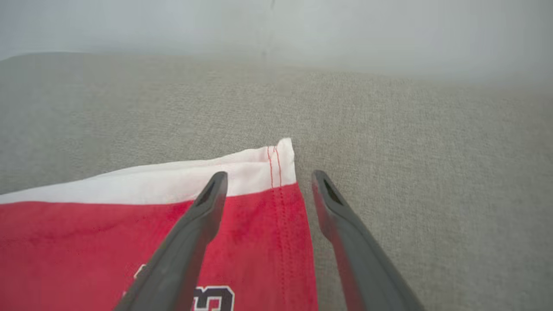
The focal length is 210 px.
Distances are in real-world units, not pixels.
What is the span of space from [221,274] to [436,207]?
14.3 centimetres

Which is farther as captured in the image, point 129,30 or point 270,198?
point 129,30

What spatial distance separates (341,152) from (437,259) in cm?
9.2

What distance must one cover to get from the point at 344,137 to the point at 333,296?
115mm

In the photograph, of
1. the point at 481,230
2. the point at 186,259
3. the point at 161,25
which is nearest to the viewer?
the point at 186,259

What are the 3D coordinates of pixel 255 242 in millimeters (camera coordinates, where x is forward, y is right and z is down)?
(130, -12, 44)

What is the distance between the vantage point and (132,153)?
19.2cm

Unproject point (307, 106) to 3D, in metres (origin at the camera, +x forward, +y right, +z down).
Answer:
(0.196, 0.029, -0.061)

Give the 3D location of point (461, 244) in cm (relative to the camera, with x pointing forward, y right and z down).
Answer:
(12.4, 11.3, 4.4)

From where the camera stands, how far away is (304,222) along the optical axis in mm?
139

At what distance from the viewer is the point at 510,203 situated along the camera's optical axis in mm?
131

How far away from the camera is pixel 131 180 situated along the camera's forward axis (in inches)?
6.01

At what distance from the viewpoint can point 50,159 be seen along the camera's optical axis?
20.4 centimetres

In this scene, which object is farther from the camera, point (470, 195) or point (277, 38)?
point (277, 38)

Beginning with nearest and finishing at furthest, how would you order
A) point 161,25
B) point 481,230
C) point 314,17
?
point 481,230 → point 314,17 → point 161,25

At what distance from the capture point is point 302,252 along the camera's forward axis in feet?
0.420

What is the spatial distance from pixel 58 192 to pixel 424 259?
252 millimetres

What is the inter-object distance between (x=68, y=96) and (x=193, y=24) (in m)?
0.237

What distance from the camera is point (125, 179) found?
6.04 inches

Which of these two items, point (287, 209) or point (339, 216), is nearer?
point (339, 216)

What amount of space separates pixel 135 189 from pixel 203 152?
0.058 m

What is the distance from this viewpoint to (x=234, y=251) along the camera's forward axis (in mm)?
128

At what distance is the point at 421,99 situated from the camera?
18.3 centimetres
